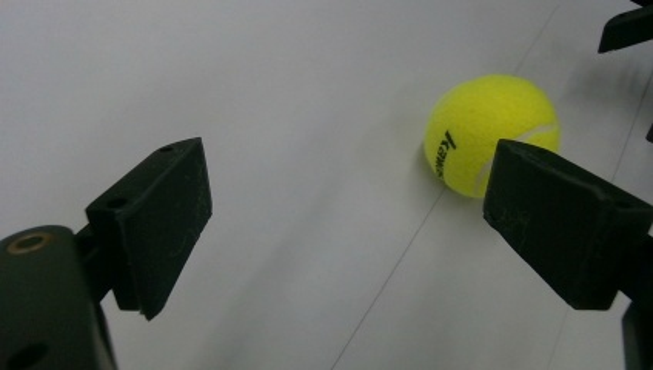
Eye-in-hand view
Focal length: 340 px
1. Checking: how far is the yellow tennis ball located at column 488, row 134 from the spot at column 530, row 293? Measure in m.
approx 0.098 metres
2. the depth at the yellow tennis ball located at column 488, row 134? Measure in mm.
The depth is 155 millimetres.
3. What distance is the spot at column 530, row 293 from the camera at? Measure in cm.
Around 18.6 centimetres.
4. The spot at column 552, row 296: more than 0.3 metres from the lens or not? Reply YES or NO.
NO
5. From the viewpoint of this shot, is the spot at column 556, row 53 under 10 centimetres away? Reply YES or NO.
NO
